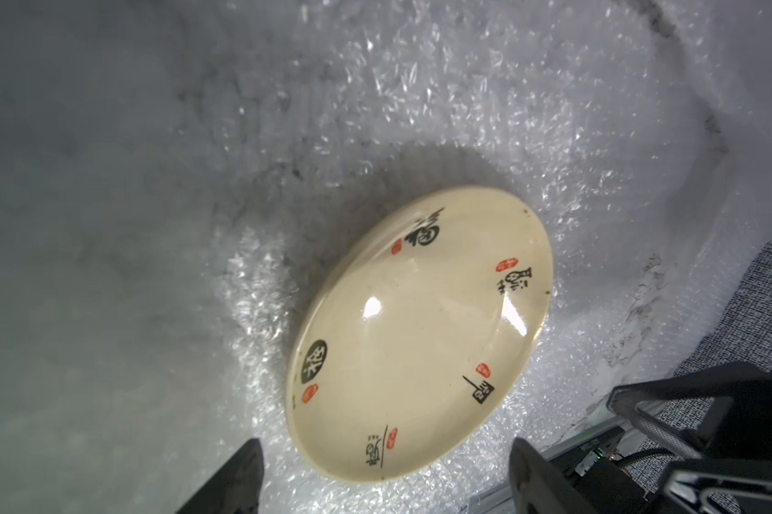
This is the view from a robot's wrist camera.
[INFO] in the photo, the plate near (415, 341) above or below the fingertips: Above.
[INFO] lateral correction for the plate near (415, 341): Right.
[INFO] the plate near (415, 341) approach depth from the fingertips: 0.064 meters.
